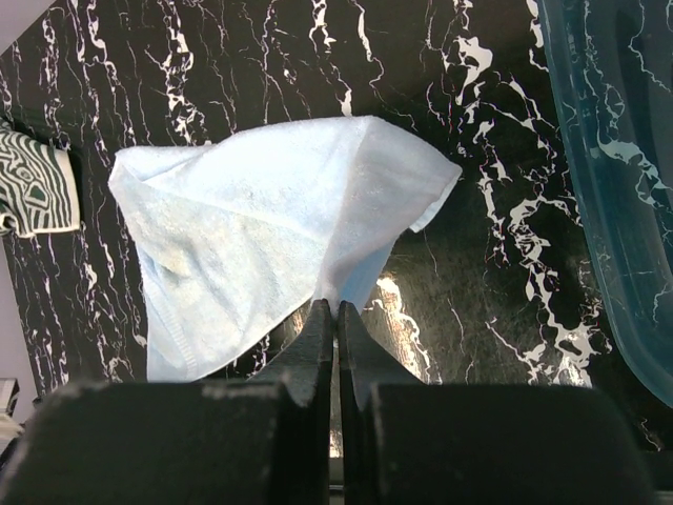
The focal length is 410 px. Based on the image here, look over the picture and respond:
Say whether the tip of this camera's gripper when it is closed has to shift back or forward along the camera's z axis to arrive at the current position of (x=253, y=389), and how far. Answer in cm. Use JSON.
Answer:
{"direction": "back", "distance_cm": 11.4}

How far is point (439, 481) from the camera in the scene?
0.097 ft

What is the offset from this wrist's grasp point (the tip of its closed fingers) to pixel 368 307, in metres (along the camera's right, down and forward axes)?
(0.030, 0.032, 0.269)

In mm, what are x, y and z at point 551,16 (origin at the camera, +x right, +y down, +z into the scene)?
(168, -192, 324)

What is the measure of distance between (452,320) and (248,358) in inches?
9.96

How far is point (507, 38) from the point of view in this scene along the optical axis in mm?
340

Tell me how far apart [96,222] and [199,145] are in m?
0.238

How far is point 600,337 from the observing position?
1.074ft

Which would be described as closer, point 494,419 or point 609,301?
point 494,419

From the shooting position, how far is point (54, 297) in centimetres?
68.1

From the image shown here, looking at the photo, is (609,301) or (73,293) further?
(73,293)

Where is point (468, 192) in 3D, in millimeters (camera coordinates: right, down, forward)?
(113, -58, 365)

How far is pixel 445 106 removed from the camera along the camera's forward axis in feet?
1.206

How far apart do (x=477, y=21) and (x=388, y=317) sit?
27.7 centimetres

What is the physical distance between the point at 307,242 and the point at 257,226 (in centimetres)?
7.0

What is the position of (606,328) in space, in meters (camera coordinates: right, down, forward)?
(0.212, 0.057, 0.325)

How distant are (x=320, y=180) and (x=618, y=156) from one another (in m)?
0.256

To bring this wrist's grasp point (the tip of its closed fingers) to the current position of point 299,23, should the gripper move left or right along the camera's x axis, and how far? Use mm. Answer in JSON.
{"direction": "left", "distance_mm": 42}

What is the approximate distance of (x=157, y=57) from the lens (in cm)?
52.7

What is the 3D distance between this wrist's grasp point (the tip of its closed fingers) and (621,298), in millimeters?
205

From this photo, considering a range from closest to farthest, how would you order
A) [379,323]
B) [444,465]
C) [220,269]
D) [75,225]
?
[444,465]
[379,323]
[220,269]
[75,225]

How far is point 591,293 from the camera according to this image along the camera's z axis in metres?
0.328

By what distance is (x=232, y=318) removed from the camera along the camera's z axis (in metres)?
0.503

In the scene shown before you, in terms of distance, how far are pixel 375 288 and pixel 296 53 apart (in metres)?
0.261

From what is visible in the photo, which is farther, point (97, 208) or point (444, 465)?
point (97, 208)

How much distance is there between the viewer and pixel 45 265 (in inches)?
26.98

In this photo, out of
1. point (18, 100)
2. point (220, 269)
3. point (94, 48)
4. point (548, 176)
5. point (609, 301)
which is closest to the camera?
point (609, 301)
